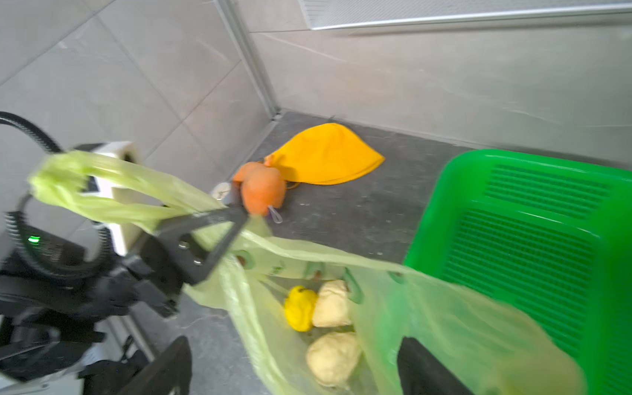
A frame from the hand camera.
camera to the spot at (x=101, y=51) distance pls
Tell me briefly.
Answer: Depth: 19.0 in.
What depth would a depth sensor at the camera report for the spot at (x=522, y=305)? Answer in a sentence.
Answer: I'd estimate 15.4 in.
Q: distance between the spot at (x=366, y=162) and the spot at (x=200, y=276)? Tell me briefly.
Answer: Around 18.7 in, point to point.
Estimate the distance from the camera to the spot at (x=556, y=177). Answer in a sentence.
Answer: It's 15.3 in away.
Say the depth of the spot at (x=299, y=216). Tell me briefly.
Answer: Roughly 23.5 in.
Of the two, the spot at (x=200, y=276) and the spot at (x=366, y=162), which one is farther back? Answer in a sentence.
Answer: The spot at (x=366, y=162) is more distant.
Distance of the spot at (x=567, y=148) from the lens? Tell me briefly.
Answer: 18.7 in, roughly.
